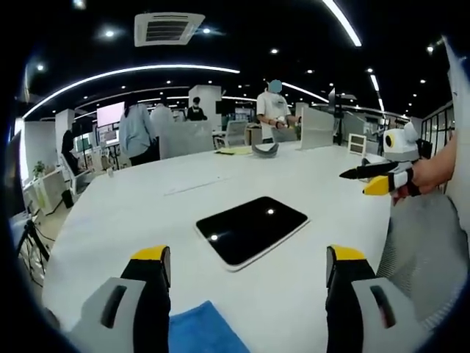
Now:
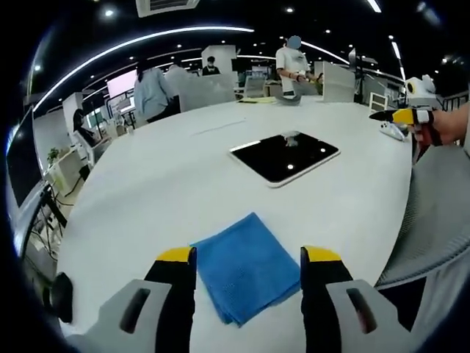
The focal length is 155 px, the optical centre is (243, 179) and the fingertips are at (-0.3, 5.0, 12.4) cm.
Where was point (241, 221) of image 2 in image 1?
[197, 308]
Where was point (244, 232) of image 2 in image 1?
[200, 318]
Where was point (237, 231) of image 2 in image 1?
[194, 316]
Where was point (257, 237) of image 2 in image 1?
[211, 324]
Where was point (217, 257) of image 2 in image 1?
[176, 335]
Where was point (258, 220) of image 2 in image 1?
[212, 309]
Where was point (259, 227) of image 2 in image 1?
[214, 315]
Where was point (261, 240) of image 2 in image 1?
[215, 327]
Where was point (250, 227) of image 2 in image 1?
[206, 315]
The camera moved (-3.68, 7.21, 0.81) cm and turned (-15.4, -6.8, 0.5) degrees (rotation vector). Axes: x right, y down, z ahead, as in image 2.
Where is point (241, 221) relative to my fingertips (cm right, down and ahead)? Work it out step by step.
Same point in image 1: (197, 308)
Lens distortion: too large to triangulate
Depth ≈ 18.1 cm
Right of the camera = (x - centre x) * depth / focal length = (241 - 243) * 18.1 / 155 = -0.2 cm
Down from the camera = (y - centre y) * depth / focal length = (221 - 179) * 18.1 / 155 = 4.9 cm
Offset = (right, down, depth) - fingertips = (-0.2, 4.9, 18.1) - (-0.3, 5.0, 12.4) = (0.1, -0.1, 5.7) cm
Between the fingers? no
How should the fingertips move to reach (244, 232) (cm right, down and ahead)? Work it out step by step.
Same point in image 1: (200, 318)
Lens distortion: too large to triangulate
Depth ≈ 17.0 cm
Right of the camera = (x - centre x) * depth / focal length = (244 - 243) * 17.0 / 155 = 0.1 cm
Down from the camera = (y - centre y) * depth / focal length = (232 - 179) * 17.0 / 155 = 5.8 cm
Offset = (right, down, depth) - fingertips = (0.1, 5.8, 17.0) - (-0.3, 5.0, 12.4) = (0.4, 0.8, 4.6) cm
Between the fingers? no
